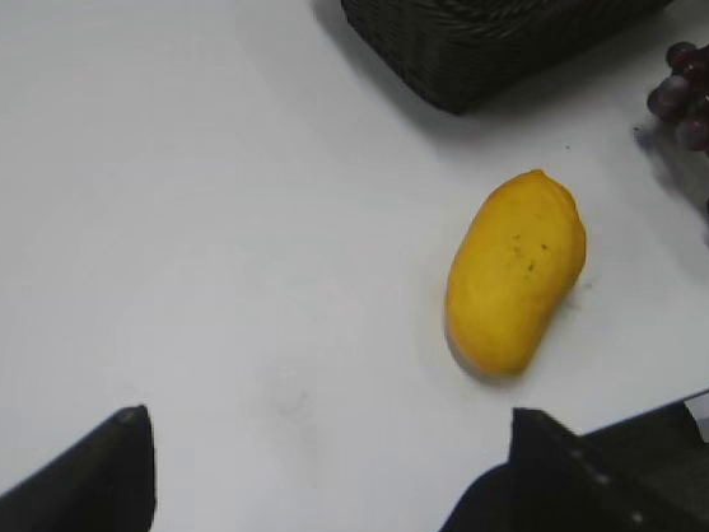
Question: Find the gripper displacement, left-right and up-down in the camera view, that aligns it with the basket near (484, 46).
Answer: Right by 9.0 centimetres, up by 7.4 centimetres.

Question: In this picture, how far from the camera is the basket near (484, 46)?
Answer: About 35.7 centimetres.

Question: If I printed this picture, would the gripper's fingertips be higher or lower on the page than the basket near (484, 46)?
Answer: Lower.

